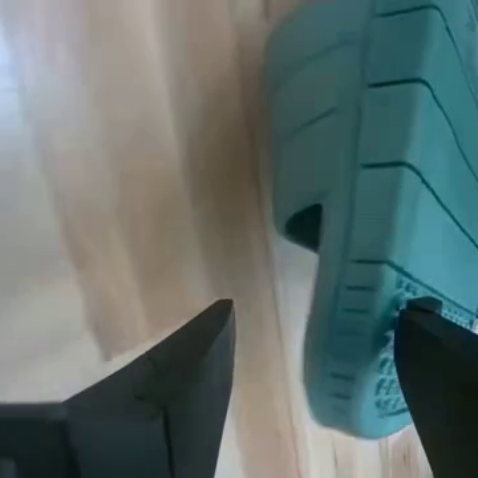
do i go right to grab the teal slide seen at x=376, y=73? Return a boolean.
True

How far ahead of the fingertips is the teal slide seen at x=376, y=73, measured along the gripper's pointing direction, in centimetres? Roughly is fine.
3 cm.

